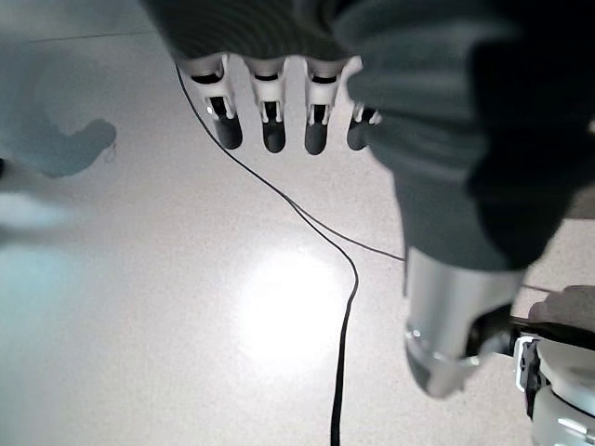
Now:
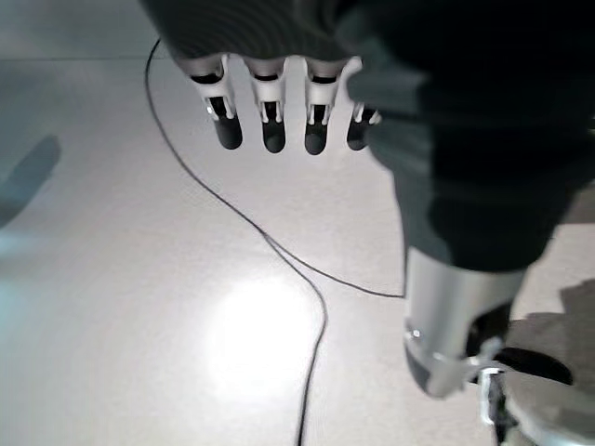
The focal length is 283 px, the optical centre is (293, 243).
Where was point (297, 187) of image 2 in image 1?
[327, 156]
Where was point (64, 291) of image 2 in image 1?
[113, 258]
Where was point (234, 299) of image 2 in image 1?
[265, 267]
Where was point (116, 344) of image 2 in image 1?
[159, 306]
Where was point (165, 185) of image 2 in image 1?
[198, 158]
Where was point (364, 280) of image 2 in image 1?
[395, 249]
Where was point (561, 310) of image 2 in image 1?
out of view
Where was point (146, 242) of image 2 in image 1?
[183, 214]
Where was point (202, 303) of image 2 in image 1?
[235, 270]
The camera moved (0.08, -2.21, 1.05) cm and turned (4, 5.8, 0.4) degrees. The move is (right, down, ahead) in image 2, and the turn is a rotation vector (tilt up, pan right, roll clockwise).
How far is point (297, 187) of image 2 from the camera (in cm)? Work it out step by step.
In image 1: (327, 156)
Lens distortion: small
With the camera's turn undone = (327, 156) rotated by (-4, -5.8, -0.4) degrees = (297, 178)
Disparity in y = 178 − 187 = -9 px, too small to triangulate
Estimated depth ≈ 67.8 cm
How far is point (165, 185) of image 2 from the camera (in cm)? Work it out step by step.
In image 1: (198, 158)
Lens distortion: small
With the camera's turn undone = (198, 158) rotated by (-4, -5.8, -0.4) degrees = (166, 177)
Disparity in y = 177 − 185 = -8 px, too small to triangulate
Estimated depth ≈ 75.1 cm
